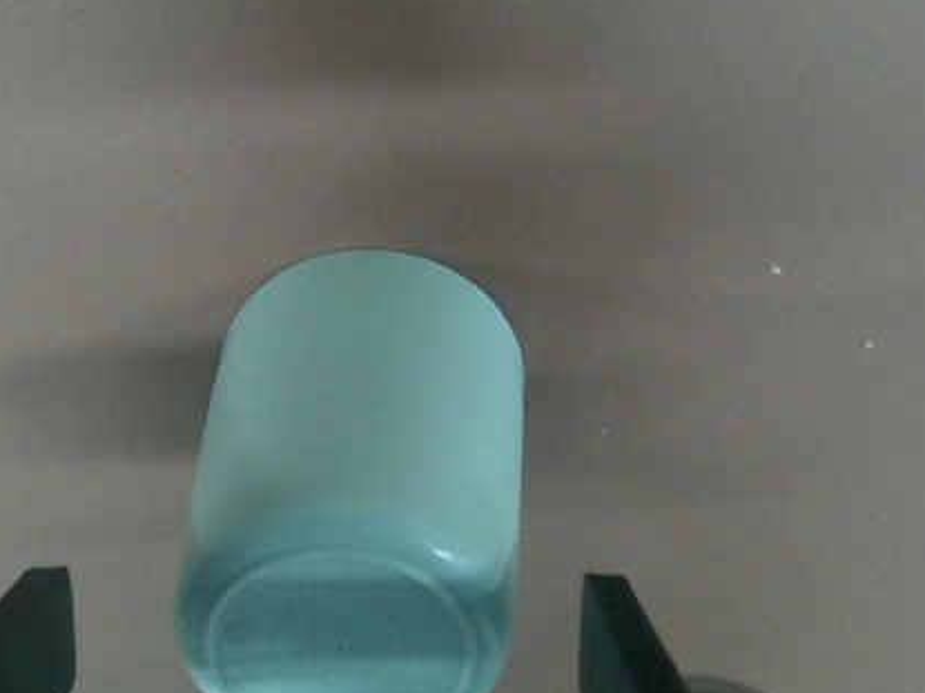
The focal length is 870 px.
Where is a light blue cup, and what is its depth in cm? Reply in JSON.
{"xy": [351, 564], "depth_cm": 12.9}
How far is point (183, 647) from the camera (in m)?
0.141
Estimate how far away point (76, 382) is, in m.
0.215
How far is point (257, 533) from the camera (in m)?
0.131
